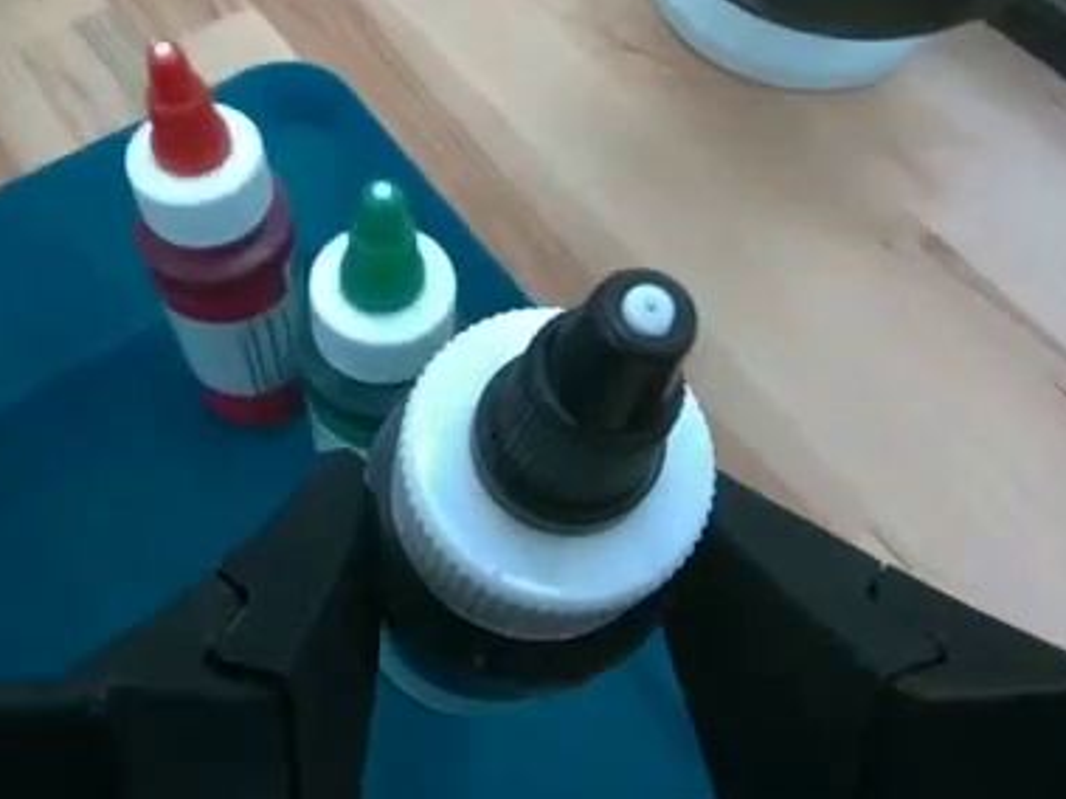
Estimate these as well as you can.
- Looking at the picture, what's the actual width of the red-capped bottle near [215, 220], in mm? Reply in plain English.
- The red-capped bottle near [215, 220] has a width of 31 mm.
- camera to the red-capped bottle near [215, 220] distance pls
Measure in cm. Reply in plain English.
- Seen from the camera, the red-capped bottle near [215, 220] lies at a depth of 17.8 cm.
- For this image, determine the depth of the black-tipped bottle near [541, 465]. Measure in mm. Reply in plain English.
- The black-tipped bottle near [541, 465] sits 75 mm from the camera.
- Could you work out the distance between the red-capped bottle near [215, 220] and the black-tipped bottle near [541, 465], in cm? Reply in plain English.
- The segment joining the red-capped bottle near [215, 220] and the black-tipped bottle near [541, 465] has a length of 11.9 cm.
